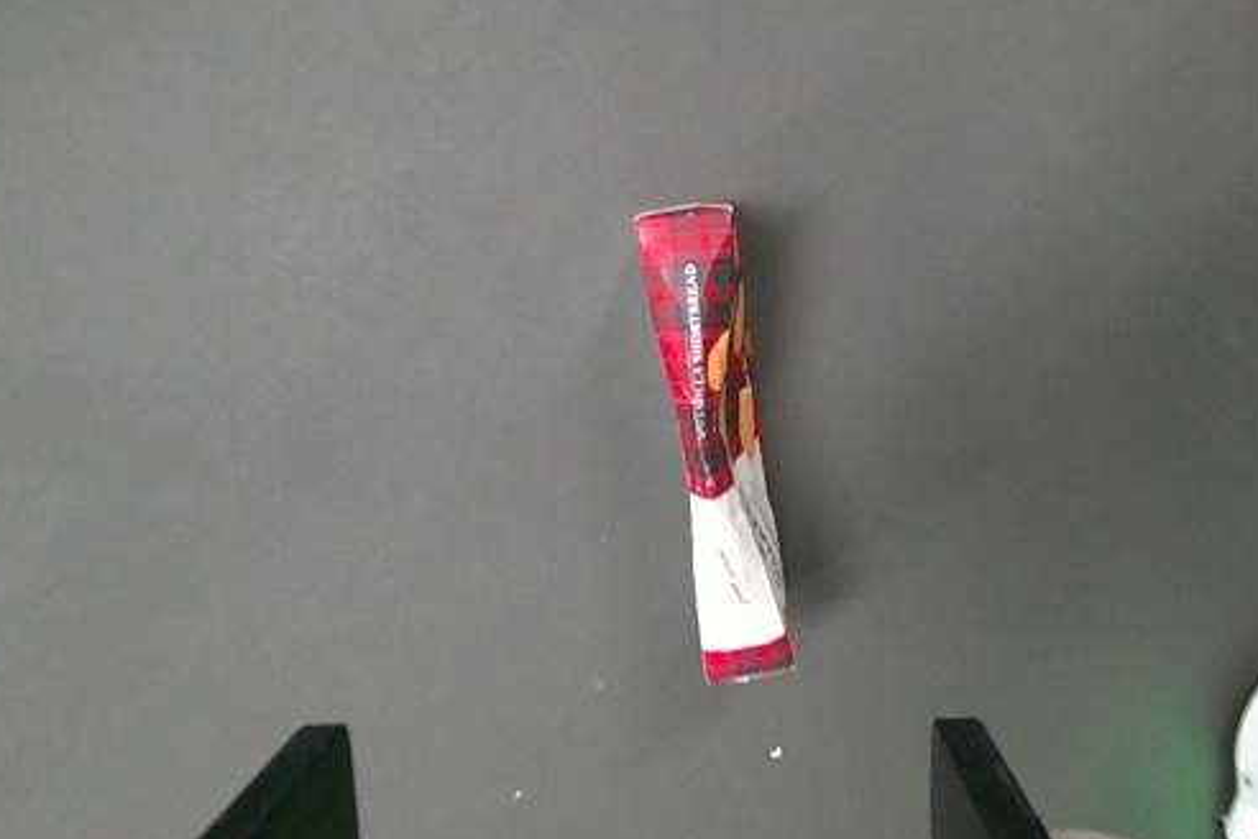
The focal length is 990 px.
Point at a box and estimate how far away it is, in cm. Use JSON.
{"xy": [719, 438], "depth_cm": 42.4}
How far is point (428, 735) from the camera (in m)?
0.565
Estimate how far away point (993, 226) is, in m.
0.514
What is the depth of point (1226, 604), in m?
0.560
